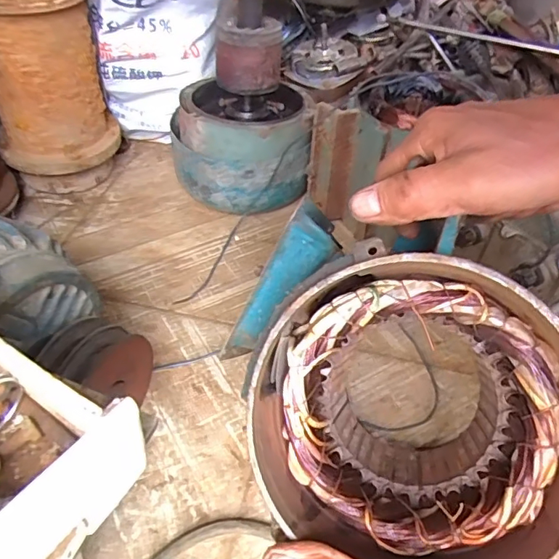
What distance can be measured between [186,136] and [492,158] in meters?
0.467

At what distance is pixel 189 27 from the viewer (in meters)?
0.691

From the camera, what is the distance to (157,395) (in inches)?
19.29

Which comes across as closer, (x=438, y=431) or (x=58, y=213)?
(x=438, y=431)

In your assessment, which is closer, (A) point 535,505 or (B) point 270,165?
(A) point 535,505

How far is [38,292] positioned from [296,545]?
0.247 meters

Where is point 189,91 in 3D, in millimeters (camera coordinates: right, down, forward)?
(-116, -243, 664)

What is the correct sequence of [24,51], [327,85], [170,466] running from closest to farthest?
[170,466] → [24,51] → [327,85]

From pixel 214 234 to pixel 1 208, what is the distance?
260mm

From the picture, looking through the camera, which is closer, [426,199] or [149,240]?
[426,199]

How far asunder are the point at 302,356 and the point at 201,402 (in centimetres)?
22.8

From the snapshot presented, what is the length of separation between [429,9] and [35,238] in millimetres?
690

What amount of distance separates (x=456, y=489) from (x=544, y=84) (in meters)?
0.607

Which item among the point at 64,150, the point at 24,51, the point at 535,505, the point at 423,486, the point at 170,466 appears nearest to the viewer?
the point at 535,505

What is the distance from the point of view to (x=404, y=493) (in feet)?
1.004

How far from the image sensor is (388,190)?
0.262 m

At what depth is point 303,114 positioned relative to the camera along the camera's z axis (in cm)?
62.9

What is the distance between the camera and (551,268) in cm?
45.4

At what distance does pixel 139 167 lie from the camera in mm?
767

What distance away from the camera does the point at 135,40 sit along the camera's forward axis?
67.4 centimetres

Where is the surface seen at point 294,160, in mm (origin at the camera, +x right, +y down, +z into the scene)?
(18, -148, 641)

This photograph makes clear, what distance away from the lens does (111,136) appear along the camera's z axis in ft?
2.331

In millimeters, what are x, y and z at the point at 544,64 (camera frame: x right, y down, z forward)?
(361, -293, 702)
